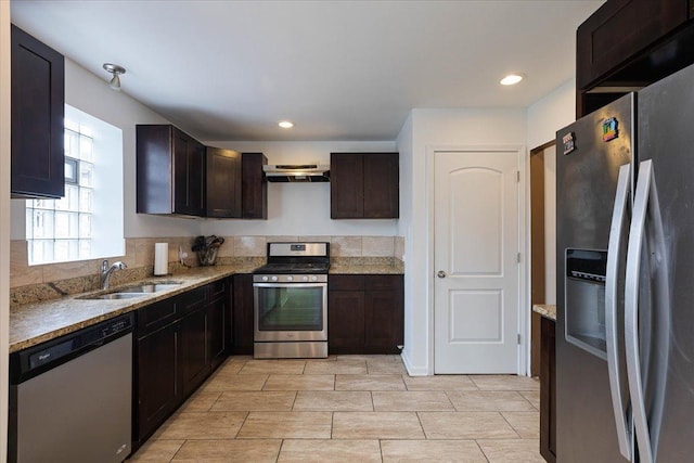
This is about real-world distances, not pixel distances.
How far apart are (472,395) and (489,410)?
24cm

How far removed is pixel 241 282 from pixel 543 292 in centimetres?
309

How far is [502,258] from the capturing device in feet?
10.7

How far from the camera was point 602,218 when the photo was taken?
1244mm

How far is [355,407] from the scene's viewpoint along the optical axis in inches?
106

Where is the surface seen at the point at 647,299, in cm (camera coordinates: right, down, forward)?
(87, 20, 100)

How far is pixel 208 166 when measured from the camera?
3.78 metres

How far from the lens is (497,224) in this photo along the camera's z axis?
3273 mm

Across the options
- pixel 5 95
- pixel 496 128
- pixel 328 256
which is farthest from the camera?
pixel 328 256

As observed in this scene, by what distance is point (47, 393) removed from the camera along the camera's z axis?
147 centimetres

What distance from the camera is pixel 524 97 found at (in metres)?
2.96

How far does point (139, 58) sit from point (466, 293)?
10.5 feet

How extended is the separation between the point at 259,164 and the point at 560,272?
3.42 meters

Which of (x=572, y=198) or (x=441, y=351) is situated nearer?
(x=572, y=198)

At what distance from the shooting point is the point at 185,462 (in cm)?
205

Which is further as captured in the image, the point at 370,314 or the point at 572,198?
the point at 370,314

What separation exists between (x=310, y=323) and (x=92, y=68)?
289cm

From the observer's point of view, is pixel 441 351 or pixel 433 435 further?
pixel 441 351

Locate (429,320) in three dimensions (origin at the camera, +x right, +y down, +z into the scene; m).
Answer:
(0.78, 0.84, 3.27)

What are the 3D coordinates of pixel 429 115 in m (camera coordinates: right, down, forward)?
(0.78, -1.10, 3.28)

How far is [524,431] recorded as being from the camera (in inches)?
93.4

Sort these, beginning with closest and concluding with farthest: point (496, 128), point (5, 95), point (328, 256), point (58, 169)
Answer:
1. point (5, 95)
2. point (58, 169)
3. point (496, 128)
4. point (328, 256)

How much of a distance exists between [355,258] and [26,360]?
338 centimetres
